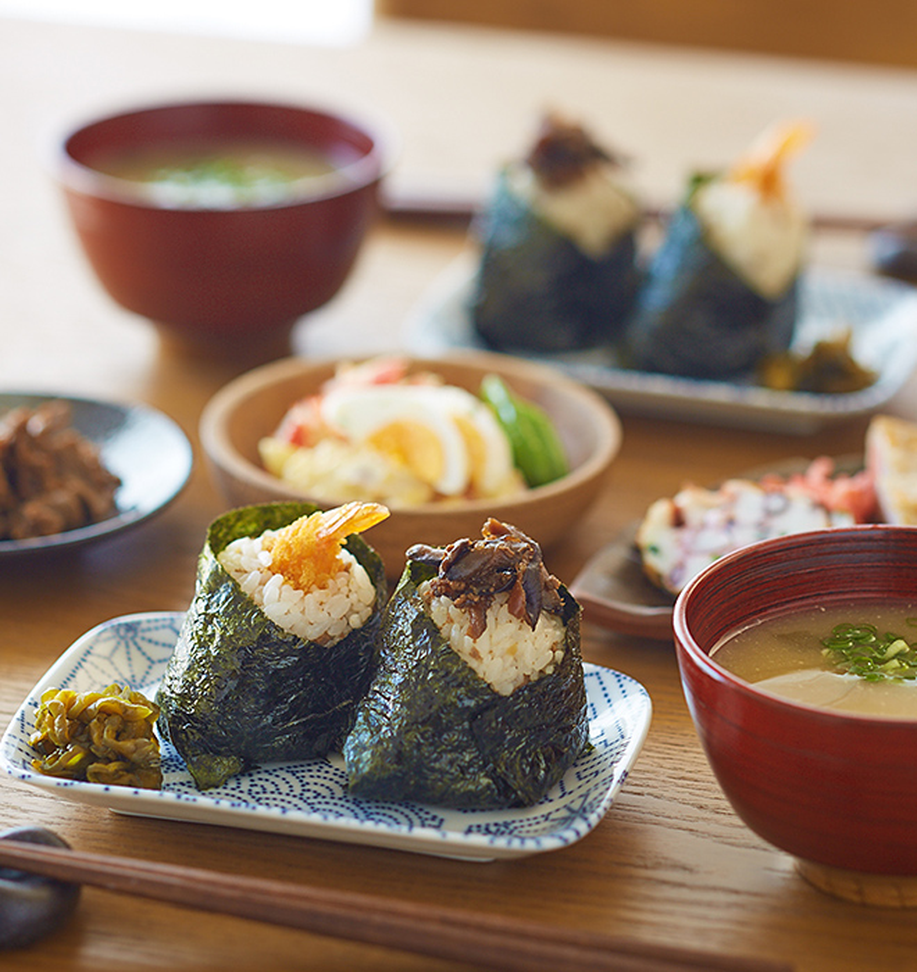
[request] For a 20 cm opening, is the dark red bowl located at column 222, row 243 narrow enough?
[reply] Yes.
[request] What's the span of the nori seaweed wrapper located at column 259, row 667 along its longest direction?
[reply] 7.7 cm.
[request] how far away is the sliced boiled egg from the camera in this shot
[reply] 61.9 cm.
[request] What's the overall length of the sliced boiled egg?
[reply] 6.5 cm.
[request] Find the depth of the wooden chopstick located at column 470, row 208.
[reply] 91.0 cm.
